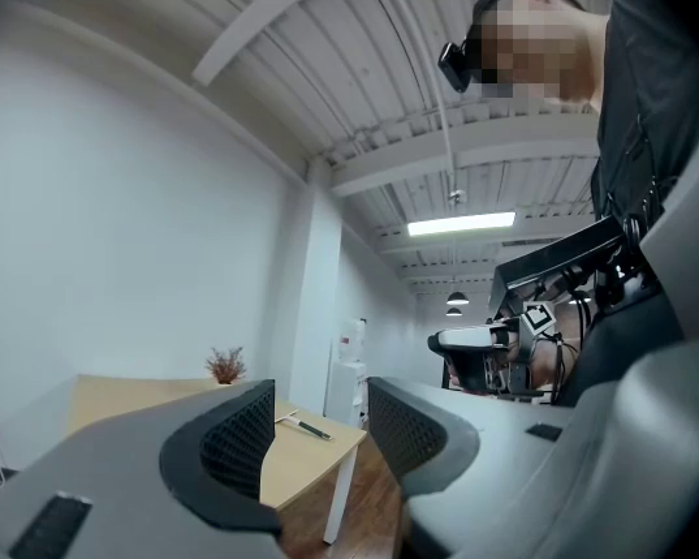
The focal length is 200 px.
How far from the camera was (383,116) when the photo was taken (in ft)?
5.07

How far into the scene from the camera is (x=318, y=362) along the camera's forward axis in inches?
66.59

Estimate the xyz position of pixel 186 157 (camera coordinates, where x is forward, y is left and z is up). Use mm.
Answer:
(907, 1037, 825)

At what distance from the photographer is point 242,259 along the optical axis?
1342mm

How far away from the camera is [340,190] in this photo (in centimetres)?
206.4

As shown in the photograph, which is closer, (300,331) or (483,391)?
(483,391)

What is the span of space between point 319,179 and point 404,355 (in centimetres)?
498.1

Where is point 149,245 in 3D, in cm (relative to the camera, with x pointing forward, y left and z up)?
(75.5, 109.8, 19.9)

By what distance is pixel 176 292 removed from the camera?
900mm

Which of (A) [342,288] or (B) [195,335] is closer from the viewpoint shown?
(B) [195,335]

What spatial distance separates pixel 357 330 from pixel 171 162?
216.0 cm

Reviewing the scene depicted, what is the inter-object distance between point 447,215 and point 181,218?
3492 mm

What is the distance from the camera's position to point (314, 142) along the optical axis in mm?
1825

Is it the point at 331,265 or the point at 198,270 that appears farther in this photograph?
the point at 331,265

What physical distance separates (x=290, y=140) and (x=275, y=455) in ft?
7.64

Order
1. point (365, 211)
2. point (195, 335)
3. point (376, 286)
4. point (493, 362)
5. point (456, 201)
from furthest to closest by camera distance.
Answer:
1. point (376, 286)
2. point (365, 211)
3. point (456, 201)
4. point (195, 335)
5. point (493, 362)

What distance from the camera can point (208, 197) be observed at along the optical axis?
1083 mm

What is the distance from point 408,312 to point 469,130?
4.53m

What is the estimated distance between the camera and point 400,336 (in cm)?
509.3

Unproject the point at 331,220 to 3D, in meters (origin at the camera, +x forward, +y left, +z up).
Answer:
(2.017, 0.184, 0.619)

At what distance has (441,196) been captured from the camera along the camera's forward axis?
263.7 cm

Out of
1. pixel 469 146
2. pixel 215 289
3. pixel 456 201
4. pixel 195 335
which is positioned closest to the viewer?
pixel 195 335

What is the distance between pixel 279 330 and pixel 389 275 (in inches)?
135.29
